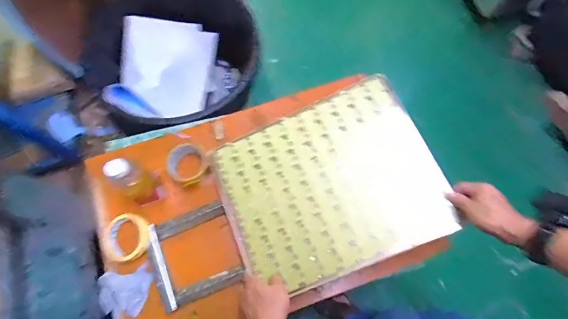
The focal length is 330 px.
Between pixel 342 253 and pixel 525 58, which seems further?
pixel 525 58

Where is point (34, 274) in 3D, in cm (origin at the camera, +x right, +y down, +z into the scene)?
(-40.8, 18.9, 54.6)

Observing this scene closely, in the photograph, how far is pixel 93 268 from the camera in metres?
0.685

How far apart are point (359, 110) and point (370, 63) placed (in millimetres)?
1735

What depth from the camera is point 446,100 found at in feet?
6.749

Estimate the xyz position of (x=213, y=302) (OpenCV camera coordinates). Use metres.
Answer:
(-0.153, 0.311, 0.723)

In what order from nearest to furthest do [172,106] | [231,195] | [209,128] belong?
[231,195] → [209,128] → [172,106]

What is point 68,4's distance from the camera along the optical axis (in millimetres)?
1231

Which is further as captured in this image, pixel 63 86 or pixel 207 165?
pixel 63 86

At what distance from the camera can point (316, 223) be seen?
2.121 feet

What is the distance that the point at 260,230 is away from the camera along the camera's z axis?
0.660 m

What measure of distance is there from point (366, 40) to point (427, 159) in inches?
70.08

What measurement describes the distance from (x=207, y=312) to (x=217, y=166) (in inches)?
12.33

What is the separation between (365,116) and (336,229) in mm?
234

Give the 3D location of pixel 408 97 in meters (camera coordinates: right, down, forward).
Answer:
(0.844, -0.423, 2.271)

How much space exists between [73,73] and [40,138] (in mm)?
285

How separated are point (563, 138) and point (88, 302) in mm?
1856

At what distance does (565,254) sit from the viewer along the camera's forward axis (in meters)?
0.418

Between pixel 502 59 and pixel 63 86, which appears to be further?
pixel 502 59

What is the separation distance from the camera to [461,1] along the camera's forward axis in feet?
5.710

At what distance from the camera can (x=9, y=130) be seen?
108.2 cm

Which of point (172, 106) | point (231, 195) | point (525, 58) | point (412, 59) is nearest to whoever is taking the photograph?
point (231, 195)

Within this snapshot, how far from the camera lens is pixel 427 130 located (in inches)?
88.51
